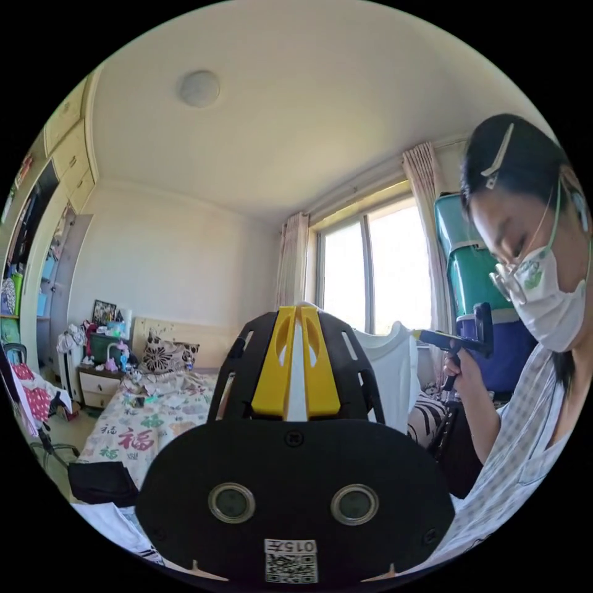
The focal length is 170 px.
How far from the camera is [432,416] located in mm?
696

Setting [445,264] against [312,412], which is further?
[445,264]

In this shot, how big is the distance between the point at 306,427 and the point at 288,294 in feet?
9.051

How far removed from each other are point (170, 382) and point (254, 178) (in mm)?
2928

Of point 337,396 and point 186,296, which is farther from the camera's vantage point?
point 186,296

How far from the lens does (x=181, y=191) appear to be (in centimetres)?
218.3

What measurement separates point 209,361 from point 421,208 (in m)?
3.302

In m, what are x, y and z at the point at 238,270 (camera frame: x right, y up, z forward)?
(-1.100, 0.569, 2.914)

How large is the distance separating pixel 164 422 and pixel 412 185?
3.041m

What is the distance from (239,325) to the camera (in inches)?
111.21

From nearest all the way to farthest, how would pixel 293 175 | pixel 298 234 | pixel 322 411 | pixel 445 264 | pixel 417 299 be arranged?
pixel 322 411 → pixel 445 264 → pixel 417 299 → pixel 293 175 → pixel 298 234

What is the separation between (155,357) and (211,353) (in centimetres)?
87.7

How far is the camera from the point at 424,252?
1563mm

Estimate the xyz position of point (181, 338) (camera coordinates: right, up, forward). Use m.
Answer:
(-1.745, -0.520, 2.161)

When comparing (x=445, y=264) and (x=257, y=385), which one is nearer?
(x=257, y=385)

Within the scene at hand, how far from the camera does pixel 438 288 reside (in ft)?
3.742

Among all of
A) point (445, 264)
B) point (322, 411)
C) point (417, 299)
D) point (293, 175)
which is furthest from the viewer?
point (293, 175)

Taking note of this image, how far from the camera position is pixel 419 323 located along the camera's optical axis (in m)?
1.589

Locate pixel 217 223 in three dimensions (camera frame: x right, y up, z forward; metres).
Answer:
(-1.476, 1.401, 2.707)

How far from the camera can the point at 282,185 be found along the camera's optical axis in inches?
92.13

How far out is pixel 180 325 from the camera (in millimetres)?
2227

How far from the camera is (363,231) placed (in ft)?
7.361

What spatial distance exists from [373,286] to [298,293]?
3.697ft
